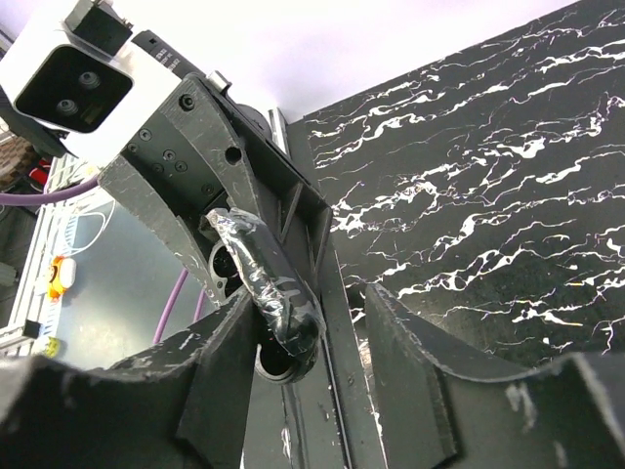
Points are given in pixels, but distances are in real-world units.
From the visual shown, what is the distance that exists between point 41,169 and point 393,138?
1.508 m

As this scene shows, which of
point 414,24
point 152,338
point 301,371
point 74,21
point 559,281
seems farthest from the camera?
point 414,24

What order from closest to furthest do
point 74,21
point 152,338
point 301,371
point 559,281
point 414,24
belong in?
point 301,371 < point 74,21 < point 559,281 < point 152,338 < point 414,24

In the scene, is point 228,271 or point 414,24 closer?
point 228,271

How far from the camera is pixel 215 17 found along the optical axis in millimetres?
570

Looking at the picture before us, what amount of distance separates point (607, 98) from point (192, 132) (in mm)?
566

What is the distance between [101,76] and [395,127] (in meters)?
0.492

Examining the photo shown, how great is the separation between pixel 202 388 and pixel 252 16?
63.1 cm

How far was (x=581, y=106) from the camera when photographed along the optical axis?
0.510 m

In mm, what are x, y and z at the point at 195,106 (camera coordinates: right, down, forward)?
(-55, -60, 175)

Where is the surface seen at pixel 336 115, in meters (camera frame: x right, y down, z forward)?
(0.035, -0.213, 0.662)

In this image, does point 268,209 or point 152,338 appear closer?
point 268,209

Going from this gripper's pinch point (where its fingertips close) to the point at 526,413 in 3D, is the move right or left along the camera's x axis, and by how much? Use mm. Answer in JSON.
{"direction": "right", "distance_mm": 23}

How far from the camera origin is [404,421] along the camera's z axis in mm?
76

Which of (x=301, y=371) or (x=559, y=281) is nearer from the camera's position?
(x=301, y=371)

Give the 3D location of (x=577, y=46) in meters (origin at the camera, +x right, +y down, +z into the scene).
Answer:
(0.385, -0.283, 0.557)

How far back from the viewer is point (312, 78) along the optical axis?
0.677 m

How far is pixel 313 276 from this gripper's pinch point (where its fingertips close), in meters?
0.032

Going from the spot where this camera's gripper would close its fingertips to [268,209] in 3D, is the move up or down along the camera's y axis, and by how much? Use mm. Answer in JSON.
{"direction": "up", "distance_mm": 33}

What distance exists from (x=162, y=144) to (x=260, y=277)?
0.104 meters

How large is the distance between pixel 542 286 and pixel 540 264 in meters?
0.027

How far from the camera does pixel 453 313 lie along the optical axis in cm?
44.2

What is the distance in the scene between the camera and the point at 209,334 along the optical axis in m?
0.091

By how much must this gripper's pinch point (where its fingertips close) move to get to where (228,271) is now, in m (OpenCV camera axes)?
(-0.037, -0.005, 0.018)

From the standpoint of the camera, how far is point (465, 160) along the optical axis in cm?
53.2

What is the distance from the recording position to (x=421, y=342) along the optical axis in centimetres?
8.4

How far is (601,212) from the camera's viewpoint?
0.437 meters
